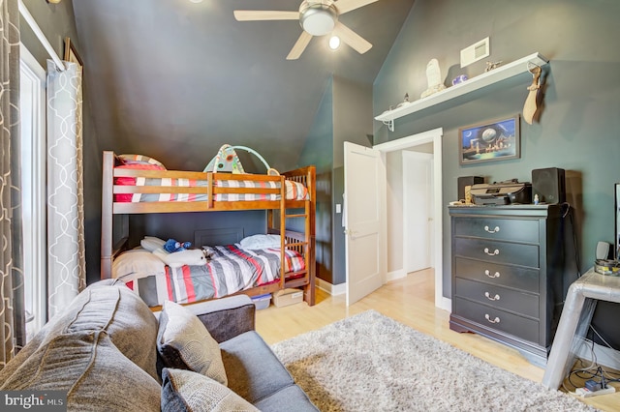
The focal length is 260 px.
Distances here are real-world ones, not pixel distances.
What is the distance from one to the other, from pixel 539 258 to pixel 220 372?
7.42 feet

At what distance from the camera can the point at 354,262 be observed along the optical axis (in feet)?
10.4

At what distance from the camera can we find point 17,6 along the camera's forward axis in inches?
42.2

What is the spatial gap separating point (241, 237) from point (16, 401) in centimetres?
385

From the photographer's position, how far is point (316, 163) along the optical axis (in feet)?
12.7

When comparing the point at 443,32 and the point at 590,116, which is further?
the point at 443,32

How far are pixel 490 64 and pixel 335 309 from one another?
116 inches

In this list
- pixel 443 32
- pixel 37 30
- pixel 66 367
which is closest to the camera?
pixel 66 367

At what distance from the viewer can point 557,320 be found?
78.7 inches

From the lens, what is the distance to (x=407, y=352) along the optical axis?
210 centimetres

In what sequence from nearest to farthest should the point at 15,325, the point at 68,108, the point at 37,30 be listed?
the point at 15,325, the point at 37,30, the point at 68,108

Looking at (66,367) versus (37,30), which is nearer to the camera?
(66,367)

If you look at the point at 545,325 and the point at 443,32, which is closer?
the point at 545,325

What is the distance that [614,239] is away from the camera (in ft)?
6.14

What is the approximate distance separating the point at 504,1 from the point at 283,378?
361 cm

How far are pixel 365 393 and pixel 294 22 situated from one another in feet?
11.1

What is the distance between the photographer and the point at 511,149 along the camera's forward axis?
2.43 m

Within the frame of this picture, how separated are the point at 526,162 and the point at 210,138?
3.55m

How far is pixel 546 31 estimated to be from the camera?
2.22m

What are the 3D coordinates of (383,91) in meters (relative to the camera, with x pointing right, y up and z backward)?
(1.05, 1.64, -3.73)

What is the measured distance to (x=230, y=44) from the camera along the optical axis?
2.79 m

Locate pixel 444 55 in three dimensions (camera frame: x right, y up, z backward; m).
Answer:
(1.53, 1.72, -2.98)

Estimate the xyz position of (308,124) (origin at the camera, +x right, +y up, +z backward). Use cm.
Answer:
(-2, 122, -388)
